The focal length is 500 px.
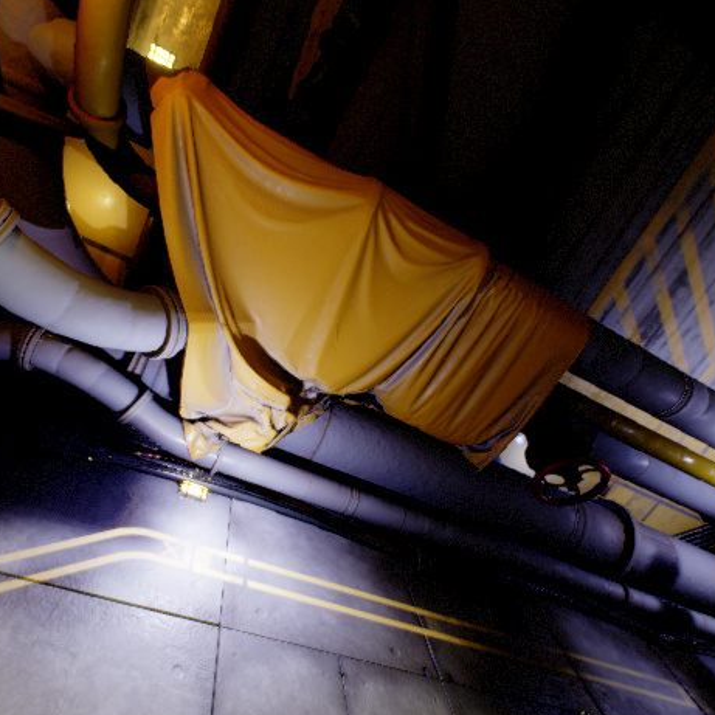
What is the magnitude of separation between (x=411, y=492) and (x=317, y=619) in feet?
5.99

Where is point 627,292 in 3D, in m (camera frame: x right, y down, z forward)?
(2.96, -0.68, 5.71)

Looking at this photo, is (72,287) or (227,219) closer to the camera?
(72,287)

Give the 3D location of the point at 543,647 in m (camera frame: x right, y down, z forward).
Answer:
(1.53, 2.40, 3.93)

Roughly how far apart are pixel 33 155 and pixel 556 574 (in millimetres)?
5483

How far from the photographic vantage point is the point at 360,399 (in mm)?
4551

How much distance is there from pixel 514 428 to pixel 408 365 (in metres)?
1.19

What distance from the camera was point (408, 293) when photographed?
3.95 meters

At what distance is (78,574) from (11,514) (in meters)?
0.53

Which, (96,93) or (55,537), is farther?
(96,93)

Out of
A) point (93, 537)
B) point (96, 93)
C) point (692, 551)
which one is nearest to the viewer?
point (93, 537)

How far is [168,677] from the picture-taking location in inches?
85.3

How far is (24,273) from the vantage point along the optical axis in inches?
95.1

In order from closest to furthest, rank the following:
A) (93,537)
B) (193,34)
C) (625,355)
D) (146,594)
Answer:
1. (146,594)
2. (93,537)
3. (193,34)
4. (625,355)

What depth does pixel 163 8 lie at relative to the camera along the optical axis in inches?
163

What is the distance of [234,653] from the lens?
246cm

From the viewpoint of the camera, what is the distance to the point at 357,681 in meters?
2.69

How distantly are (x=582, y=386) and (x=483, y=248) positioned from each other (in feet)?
9.50

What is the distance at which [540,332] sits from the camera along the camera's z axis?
4.27 meters

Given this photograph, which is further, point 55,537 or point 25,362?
point 25,362

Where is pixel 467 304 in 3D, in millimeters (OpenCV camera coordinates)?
(855, -390, 3998)

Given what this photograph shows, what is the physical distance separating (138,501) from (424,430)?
99.9 inches

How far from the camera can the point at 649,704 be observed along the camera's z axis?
3.93m
